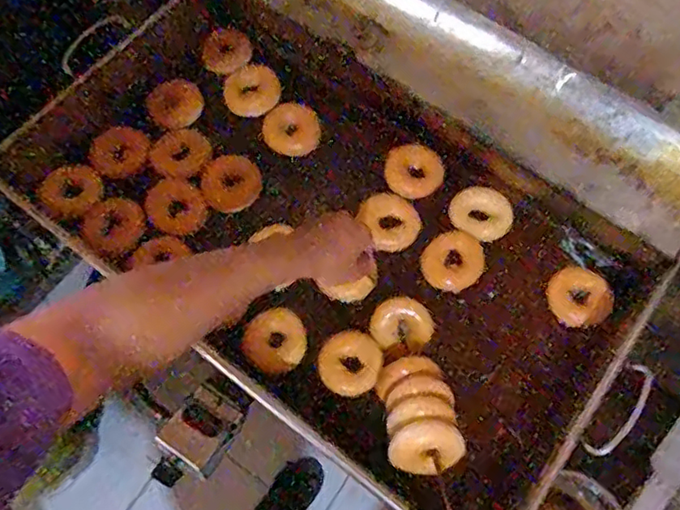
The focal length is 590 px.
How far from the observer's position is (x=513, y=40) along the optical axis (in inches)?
31.89

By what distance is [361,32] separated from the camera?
889 mm

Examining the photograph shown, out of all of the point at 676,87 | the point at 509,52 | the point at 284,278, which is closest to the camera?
the point at 676,87

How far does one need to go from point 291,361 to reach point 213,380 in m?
0.156

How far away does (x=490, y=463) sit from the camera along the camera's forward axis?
28.74 inches

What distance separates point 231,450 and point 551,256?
560mm

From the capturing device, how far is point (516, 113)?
0.842 meters

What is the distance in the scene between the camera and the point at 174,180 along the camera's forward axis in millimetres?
933

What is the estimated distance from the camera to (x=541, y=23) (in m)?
0.768

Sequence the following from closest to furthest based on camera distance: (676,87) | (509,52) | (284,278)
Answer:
(676,87)
(509,52)
(284,278)

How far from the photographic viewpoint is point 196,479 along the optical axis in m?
0.892

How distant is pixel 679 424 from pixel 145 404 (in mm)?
720

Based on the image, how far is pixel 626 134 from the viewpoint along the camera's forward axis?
2.508 feet

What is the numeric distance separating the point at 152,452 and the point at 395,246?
1.548 ft

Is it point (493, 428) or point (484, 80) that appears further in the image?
point (484, 80)

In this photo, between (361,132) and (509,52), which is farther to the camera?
(361,132)

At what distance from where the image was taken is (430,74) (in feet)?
2.884

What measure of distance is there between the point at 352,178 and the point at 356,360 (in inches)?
11.58

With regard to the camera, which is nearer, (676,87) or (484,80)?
(676,87)

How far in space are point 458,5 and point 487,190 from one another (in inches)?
10.56

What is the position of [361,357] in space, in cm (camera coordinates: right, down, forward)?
(3.1, 14.1, 81.2)

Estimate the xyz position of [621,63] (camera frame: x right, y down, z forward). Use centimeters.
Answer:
(36.3, -24.7, 73.8)

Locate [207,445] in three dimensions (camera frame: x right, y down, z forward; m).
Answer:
(-0.200, 0.288, 0.901)
